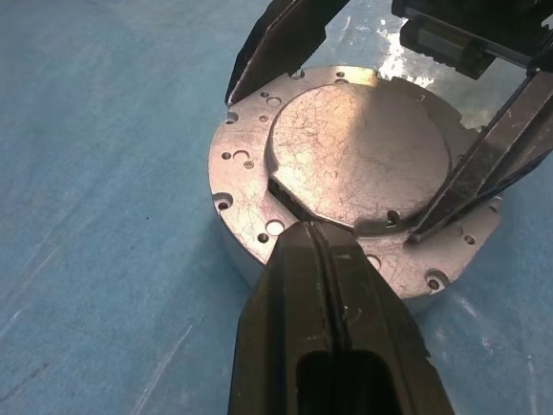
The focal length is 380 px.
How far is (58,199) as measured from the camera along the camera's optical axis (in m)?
0.16

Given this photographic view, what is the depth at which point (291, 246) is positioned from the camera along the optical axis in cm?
8.5

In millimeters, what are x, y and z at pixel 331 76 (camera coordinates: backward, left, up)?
(-145, -21, 50)

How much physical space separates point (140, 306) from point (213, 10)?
0.22m

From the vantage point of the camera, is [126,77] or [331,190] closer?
[331,190]

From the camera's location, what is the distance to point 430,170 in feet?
0.37

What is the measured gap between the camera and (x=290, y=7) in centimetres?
13.3

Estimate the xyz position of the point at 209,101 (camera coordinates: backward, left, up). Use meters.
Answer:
(-0.200, 0.036, 0.057)

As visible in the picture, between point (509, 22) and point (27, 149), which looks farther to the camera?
point (27, 149)

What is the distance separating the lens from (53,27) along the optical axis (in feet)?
0.83

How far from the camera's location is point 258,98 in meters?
0.14

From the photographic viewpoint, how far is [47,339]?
12.2 cm

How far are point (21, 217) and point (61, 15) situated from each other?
0.618ft

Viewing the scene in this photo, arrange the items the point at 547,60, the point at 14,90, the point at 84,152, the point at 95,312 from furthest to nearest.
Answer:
the point at 14,90 → the point at 84,152 → the point at 95,312 → the point at 547,60

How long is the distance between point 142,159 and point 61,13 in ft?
0.59

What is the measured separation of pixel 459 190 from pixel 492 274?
0.150ft

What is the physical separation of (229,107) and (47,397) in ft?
0.37

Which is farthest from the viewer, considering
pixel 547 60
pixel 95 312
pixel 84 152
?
pixel 84 152

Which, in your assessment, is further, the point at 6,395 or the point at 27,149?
the point at 27,149

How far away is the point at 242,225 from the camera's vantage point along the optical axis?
0.355 feet

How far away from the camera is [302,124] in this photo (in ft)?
0.40

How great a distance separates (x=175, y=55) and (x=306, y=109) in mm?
139

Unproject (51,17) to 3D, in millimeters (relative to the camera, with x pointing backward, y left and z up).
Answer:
(-263, 164, 138)
